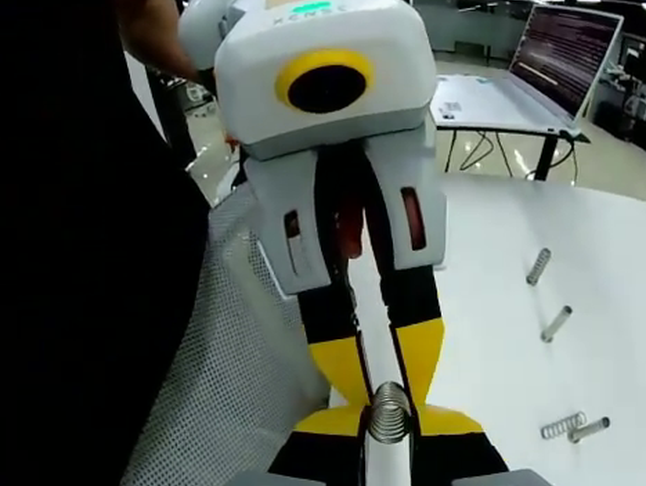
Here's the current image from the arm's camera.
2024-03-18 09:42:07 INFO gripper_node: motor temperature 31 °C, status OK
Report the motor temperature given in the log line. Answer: 31 °C
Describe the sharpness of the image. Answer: Somewhat soft and low-resolution.
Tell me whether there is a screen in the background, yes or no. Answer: Yes, there is.
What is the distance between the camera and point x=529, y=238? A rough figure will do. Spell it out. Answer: thirty-six centimetres
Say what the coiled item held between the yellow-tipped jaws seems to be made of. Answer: It seems to be made of shiny metal wire.
